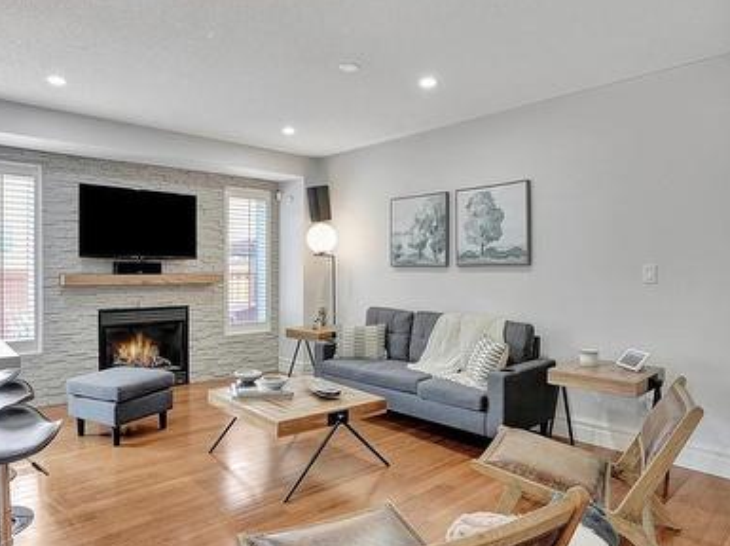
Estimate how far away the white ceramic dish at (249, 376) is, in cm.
337.1
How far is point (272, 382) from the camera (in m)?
3.307
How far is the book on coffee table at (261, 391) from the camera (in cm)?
319.7
